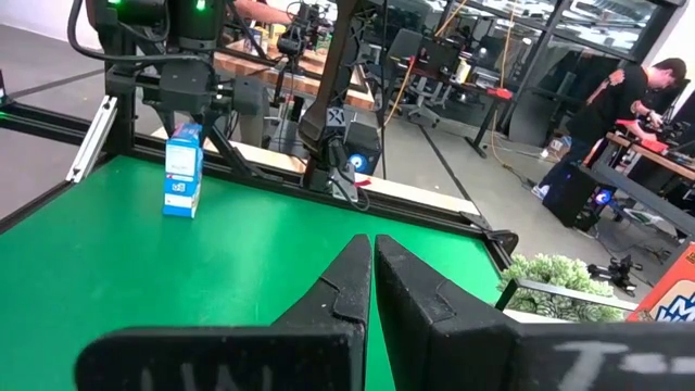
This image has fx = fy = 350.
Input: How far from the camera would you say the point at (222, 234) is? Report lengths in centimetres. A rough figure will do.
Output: 53 cm
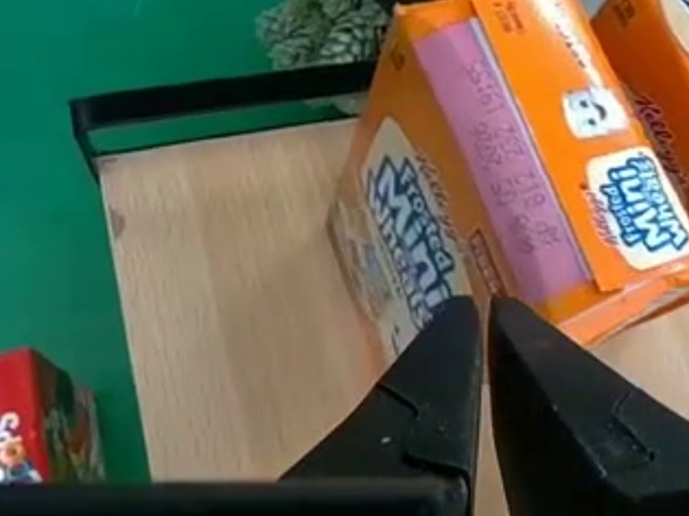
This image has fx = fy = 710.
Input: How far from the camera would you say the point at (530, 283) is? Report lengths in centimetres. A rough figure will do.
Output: 12 cm
